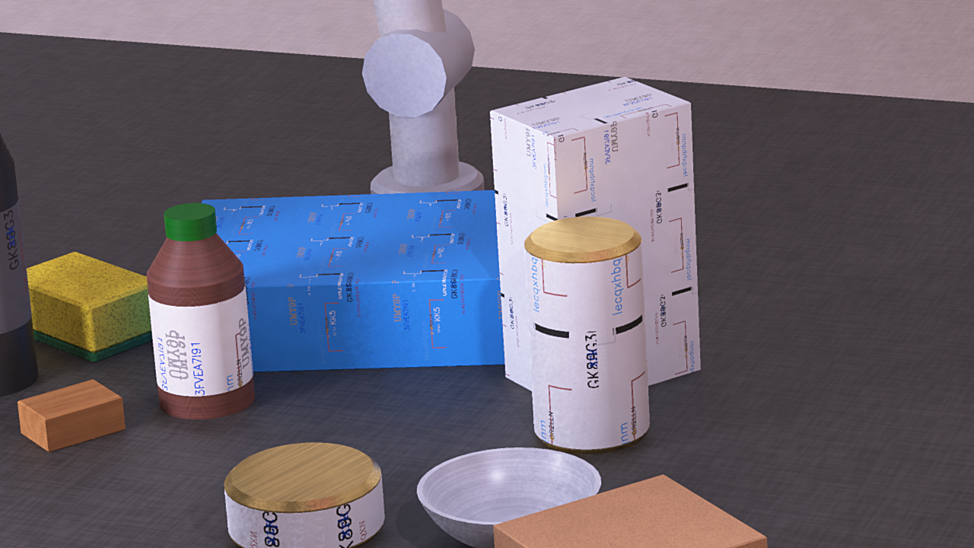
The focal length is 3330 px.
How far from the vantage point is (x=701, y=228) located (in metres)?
2.220

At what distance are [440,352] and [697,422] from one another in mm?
181

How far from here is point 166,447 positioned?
192.9cm

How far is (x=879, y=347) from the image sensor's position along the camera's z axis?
200.9cm

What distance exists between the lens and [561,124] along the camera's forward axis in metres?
1.906

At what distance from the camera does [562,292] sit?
1.849 meters

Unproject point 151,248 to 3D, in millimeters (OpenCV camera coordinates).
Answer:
(-226, -17, 2244)

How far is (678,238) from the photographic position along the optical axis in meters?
1.954

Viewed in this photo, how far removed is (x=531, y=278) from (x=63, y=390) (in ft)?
0.979

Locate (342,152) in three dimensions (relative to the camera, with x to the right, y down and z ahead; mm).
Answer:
(-105, -88, 2411)

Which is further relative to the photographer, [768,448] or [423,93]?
[423,93]

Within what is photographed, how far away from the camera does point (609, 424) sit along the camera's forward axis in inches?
73.85

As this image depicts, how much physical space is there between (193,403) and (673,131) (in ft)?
1.062

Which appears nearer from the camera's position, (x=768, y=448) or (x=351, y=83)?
(x=768, y=448)

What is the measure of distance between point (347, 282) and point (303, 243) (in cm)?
7.9

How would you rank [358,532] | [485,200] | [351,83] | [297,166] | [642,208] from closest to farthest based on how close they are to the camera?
[358,532]
[642,208]
[485,200]
[297,166]
[351,83]

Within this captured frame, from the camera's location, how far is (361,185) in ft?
7.681
